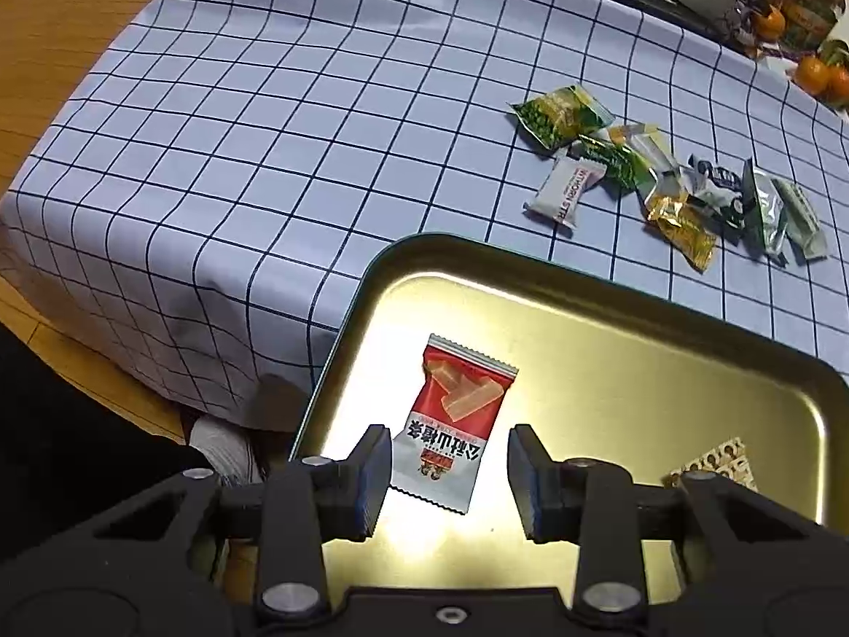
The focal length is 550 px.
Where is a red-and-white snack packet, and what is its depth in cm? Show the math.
Location: (438, 448)
Opposite edges: (421, 498), (474, 351)
Size in the image = √((474 - 421)² + (498 - 351)²) = 156 px
Real size ≈ 7.6 cm
Depth = focal length · real size / size in the image = 550 · 7.6 / 156 = 26.8 cm
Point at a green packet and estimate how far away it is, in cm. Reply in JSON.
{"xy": [567, 113], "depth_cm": 36.0}
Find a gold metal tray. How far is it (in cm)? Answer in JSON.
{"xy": [632, 380], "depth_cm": 28.4}
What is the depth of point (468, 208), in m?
0.341
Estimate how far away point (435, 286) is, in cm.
29.2
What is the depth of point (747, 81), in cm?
42.5
